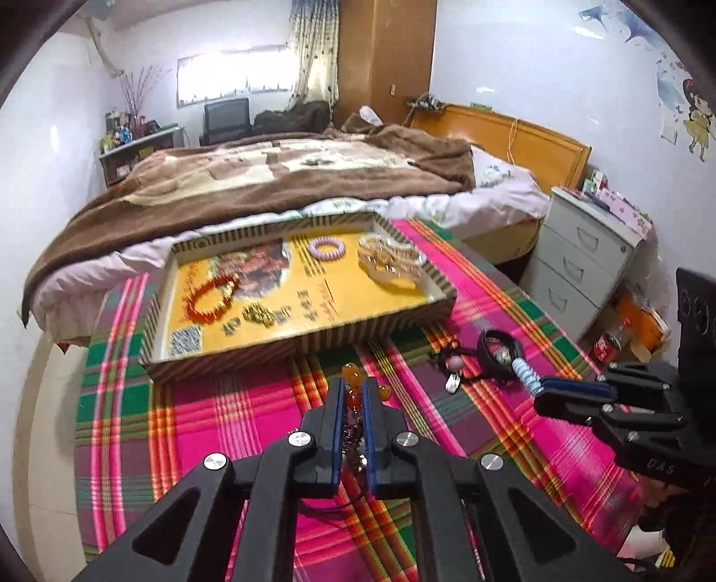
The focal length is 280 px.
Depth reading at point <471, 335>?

28.4 centimeters from the camera.

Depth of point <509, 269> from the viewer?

Its depth is about 103.4 centimeters.

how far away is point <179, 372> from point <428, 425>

Just about 21.9 centimeters.

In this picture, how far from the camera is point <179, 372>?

Maybe 20.5 centimeters.

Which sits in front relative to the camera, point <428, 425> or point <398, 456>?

Closer: point <398, 456>

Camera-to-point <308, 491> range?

Looks like 6.7 centimeters.

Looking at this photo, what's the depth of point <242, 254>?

Depth: 36.7 centimeters.

